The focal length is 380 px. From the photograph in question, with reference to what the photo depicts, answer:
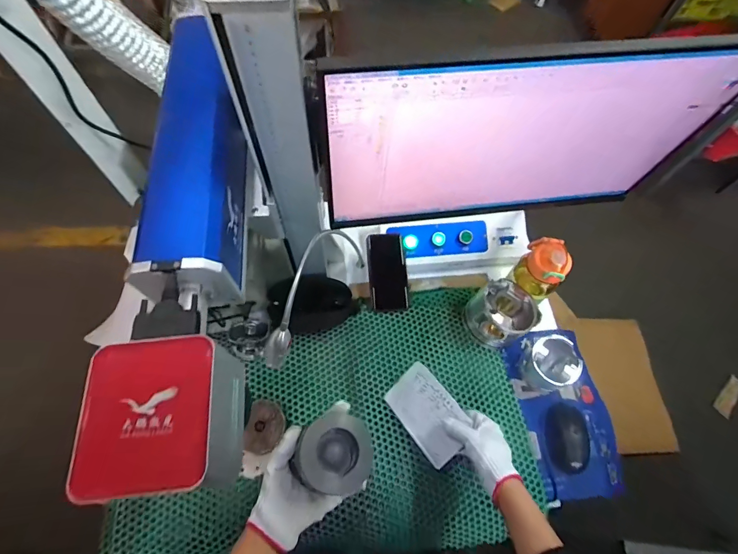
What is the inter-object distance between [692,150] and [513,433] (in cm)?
170.4

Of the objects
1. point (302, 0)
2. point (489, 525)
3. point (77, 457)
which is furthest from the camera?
point (302, 0)

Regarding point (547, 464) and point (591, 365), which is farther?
point (591, 365)

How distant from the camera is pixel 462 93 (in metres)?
0.39

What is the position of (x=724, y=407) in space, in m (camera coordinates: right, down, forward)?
(1.434, 0.526, 1.547)

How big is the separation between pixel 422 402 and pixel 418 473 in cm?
12.1

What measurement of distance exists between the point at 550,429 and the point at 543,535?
259 millimetres

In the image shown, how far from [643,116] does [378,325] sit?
0.53 meters

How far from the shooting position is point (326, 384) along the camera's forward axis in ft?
2.33

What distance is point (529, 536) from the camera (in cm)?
49.1

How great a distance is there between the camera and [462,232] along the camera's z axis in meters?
0.83

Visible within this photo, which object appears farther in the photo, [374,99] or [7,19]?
[7,19]

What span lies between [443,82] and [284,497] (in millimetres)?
506

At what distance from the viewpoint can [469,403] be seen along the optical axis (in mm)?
707

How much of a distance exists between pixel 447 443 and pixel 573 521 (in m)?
0.43

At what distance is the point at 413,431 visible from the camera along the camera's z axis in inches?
25.90

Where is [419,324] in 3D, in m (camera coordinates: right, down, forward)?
(0.102, 0.097, 0.778)

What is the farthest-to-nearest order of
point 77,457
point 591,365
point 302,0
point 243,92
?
point 591,365 → point 302,0 → point 243,92 → point 77,457

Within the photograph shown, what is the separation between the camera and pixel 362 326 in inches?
30.13

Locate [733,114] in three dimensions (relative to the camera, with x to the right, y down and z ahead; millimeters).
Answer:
(1394, -621, 1466)

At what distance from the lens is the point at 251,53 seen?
13.42 inches

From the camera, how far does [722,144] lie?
1584mm

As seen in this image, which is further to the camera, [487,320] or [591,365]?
[591,365]
